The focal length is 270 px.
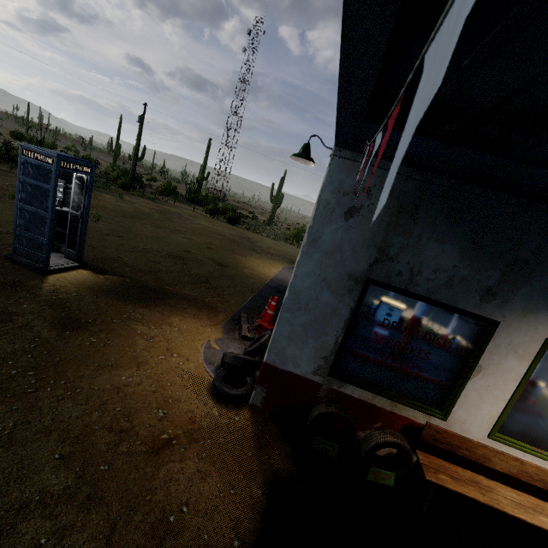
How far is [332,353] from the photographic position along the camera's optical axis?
4023mm

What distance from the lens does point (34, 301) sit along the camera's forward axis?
17.2 ft

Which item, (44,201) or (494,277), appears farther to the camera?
(44,201)

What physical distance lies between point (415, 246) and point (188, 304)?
18.0 feet

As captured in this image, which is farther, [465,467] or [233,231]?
[233,231]

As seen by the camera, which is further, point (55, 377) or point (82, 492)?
point (55, 377)

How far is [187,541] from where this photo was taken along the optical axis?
8.34ft

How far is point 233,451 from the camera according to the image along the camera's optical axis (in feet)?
11.6

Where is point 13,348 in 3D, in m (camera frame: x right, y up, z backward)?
(-3.80, -1.09, -4.00)

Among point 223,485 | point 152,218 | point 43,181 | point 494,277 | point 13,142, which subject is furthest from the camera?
point 13,142

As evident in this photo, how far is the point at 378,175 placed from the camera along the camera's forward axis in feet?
11.4

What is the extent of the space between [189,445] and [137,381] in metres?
1.32

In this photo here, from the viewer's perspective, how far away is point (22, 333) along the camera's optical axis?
4.36 metres

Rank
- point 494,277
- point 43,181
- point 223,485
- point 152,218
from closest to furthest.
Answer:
point 223,485
point 494,277
point 43,181
point 152,218

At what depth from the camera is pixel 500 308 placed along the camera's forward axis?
137 inches

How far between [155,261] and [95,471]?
7631 mm

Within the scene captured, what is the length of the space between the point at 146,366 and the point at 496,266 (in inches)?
205

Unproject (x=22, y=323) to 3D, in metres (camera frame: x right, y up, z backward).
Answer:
(-4.20, -0.82, -4.57)

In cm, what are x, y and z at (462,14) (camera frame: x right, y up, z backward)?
(26, 35, -37)

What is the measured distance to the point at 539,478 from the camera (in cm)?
360

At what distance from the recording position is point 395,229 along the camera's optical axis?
3.55 m

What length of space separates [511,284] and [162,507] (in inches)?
183

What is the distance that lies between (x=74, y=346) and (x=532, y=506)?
6839 mm
